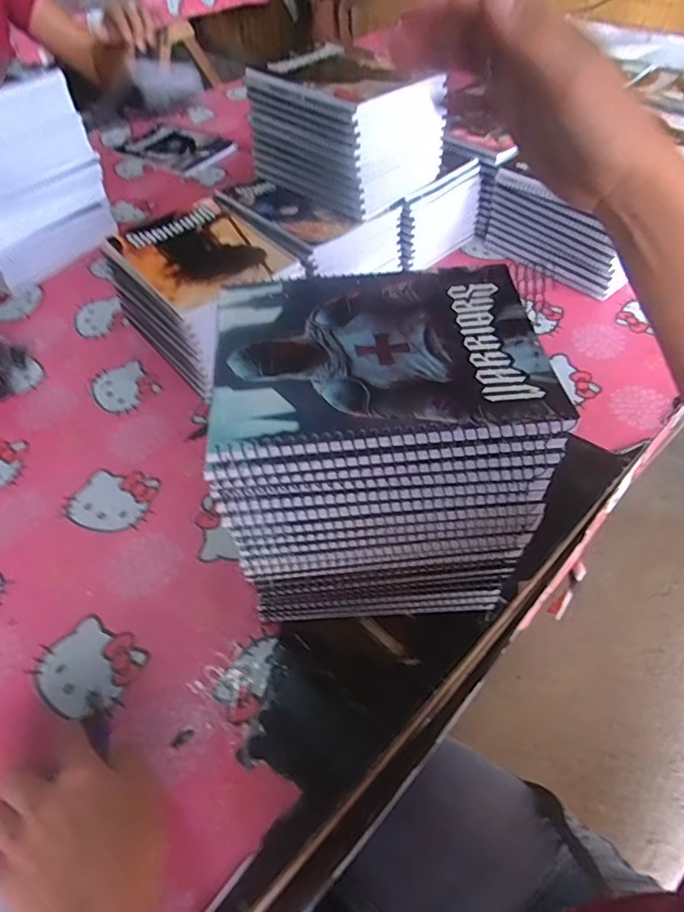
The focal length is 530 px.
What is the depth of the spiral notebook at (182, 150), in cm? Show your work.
Opposite edges: (113, 147), (236, 151)
Physical span ≈ 24.1 cm
Apparent span = √((236 - 113)² + (151 - 147)²) = 123 px
Distance = focal length · physical span / apparent span = 530 · 24.1 / 123 = 103.8 cm
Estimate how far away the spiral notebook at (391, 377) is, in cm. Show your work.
Opposite edges: (208, 441), (575, 408)
Physical span ≈ 22.4 cm
Apparent span = √((575 - 208)² + (441 - 408)²) = 368 px
Distance = focal length · physical span / apparent span = 530 · 22.4 / 368 = 32.3 cm
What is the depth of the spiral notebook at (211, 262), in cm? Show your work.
Opposite edges: (103, 250), (294, 263)
Physical span ≈ 22.0 cm
Apparent span = √((294 - 103)² + (263 - 250)²) = 191 px
Distance = focal length · physical span / apparent span = 530 · 22.0 / 191 = 61.0 cm
